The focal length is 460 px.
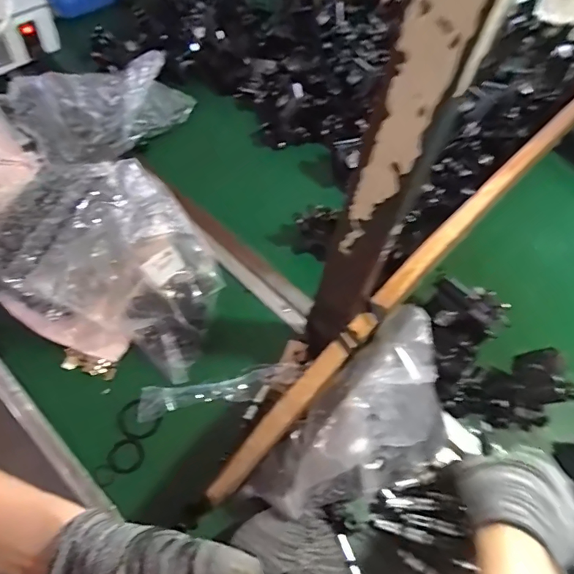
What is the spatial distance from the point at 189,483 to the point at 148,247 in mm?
227

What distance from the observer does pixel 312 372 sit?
1.263ft

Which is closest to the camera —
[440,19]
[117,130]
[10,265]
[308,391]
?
[440,19]

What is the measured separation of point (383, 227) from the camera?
0.31 metres

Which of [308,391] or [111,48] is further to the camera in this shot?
[111,48]

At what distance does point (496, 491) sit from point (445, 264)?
0.27 meters

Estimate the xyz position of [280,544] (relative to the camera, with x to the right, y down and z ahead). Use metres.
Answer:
(-0.006, 0.208, 0.370)

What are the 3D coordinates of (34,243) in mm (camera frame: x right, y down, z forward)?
(-248, -43, 441)

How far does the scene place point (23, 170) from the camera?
20.44 inches

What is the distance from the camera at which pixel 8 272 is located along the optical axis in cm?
42.8

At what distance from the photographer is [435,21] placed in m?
0.20

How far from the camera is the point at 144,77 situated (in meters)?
0.58

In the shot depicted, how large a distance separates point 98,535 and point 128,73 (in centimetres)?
53.6

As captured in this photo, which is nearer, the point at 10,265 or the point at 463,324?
the point at 10,265

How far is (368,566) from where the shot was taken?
1.300ft

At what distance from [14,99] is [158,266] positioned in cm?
26.9

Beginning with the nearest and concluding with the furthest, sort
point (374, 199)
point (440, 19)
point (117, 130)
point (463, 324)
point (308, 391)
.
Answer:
point (440, 19), point (374, 199), point (308, 391), point (463, 324), point (117, 130)

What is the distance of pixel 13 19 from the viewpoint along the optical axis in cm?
47.2

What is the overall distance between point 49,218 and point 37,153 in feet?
0.38

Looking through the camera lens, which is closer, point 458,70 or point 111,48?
point 458,70

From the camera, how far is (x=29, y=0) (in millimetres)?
481

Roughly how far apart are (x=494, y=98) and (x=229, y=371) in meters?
0.51

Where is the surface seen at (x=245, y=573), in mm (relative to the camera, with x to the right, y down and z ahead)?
(-22, 153, 245)
